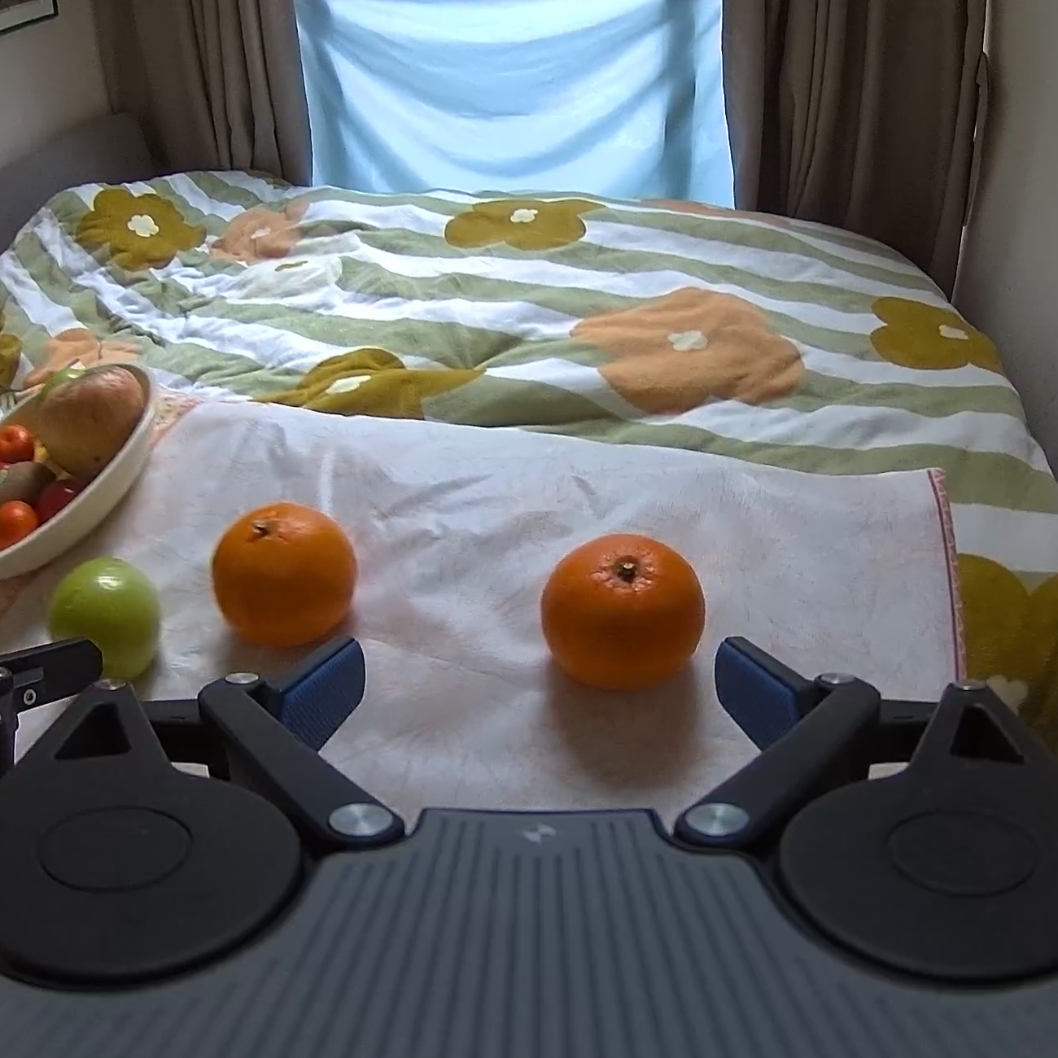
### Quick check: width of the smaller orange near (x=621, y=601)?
roughly 5.6 cm

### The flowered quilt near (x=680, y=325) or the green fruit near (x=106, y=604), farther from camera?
the flowered quilt

